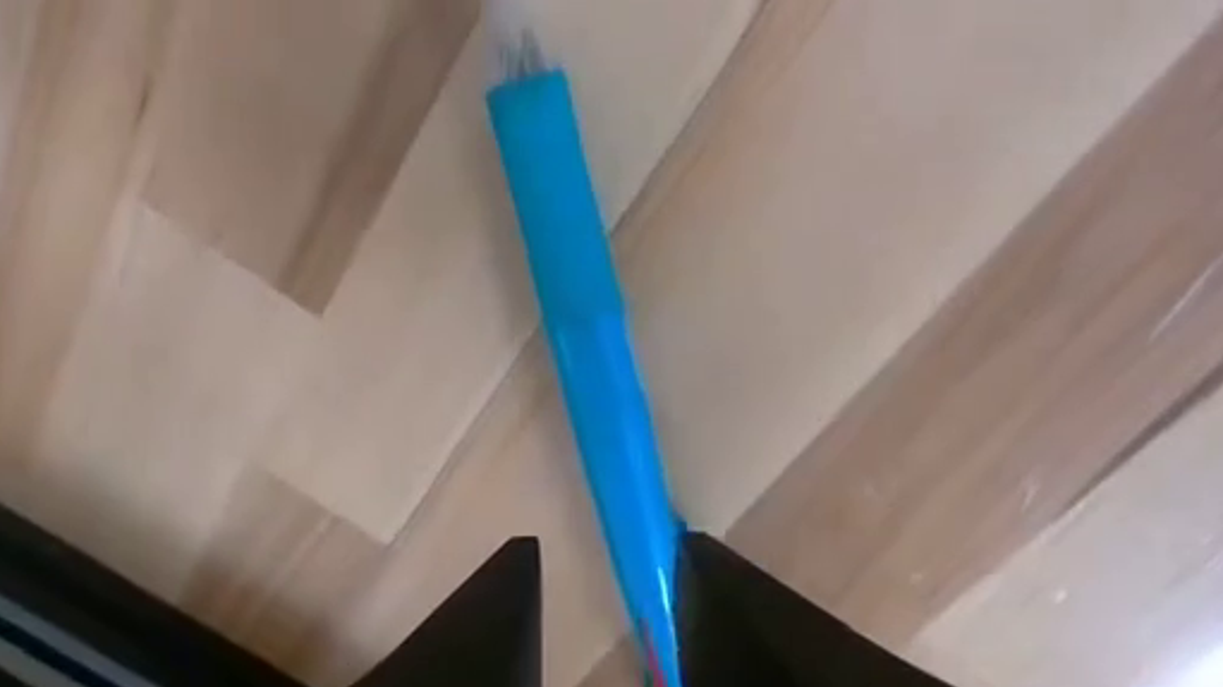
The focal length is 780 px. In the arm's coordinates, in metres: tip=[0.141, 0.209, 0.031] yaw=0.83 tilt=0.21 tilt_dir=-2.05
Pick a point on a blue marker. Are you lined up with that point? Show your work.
Blue marker: at (582, 360)
Spot straight below the gripper: (628, 468)
Gap right in the picture ≈ -0.008 m
Gap up in the picture ≈ 0.019 m
Picture right, in the arm's axes = (cos(yaw), sin(yaw)) = (cos(0.83), sin(0.83)) = (0.675, 0.738)
Picture up, in the arm's axes = (-sin(yaw), cos(yaw)) = (-0.738, 0.675)
Move = gap right × picture right + gap up × picture up = -0.008 × (0.675, 0.738) + 0.019 × (-0.738, 0.675) = (-0.019, 0.007) m
Target = tip + move = (0.141, 0.209) + (-0.019, 0.007) = (0.122, 0.216) m
Length of the move = √((-0.019)² + 0.007²) = 0.02025 m
Lined up (within 0.02 m)? 0.02025 ≥ 0.02, so no
